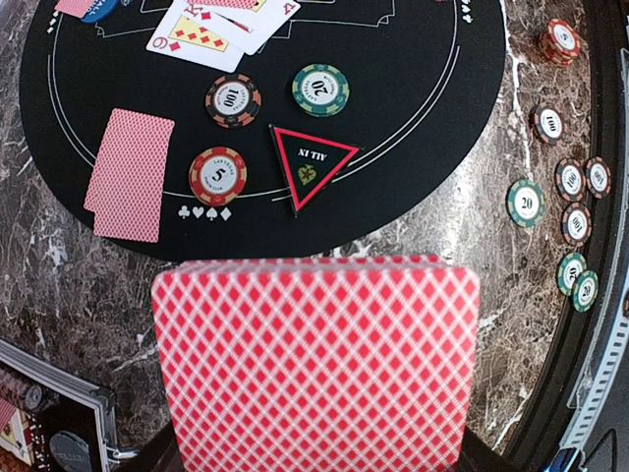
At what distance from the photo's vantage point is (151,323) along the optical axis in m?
0.248

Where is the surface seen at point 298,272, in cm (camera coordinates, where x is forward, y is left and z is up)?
(5.9, 0.1, -0.6)

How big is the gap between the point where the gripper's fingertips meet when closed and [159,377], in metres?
0.211

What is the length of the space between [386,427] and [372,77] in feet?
0.788

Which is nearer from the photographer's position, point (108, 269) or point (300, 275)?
point (300, 275)

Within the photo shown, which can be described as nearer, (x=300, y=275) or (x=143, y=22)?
(x=300, y=275)

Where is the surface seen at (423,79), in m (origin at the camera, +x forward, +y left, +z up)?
(0.234, -0.092, 0.124)

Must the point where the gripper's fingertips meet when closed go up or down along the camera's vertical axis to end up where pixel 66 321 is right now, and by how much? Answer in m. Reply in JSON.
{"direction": "down", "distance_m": 0.023}

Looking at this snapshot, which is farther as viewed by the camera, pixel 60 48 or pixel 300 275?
pixel 60 48

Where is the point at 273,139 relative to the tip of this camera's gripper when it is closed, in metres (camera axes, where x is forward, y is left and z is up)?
(0.139, 0.025, 0.124)

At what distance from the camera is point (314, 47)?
23.4 centimetres

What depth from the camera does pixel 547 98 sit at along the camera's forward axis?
9.18 inches

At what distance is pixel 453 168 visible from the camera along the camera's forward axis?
0.237 m

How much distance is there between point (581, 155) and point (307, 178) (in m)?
0.258

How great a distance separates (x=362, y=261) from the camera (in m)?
0.065

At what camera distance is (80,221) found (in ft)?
0.803

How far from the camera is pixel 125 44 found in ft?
0.772

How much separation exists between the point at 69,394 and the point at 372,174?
1.022ft

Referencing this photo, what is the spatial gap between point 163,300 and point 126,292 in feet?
0.730

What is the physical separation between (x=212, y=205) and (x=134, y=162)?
0.261ft

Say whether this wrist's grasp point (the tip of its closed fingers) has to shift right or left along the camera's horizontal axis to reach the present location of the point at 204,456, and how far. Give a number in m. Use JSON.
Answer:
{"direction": "left", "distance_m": 0.025}

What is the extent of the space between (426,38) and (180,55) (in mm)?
202

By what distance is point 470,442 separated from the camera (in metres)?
0.061

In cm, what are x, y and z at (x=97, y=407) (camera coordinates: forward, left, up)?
(22.0, 17.4, -14.2)

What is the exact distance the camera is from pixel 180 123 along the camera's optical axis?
0.238 metres
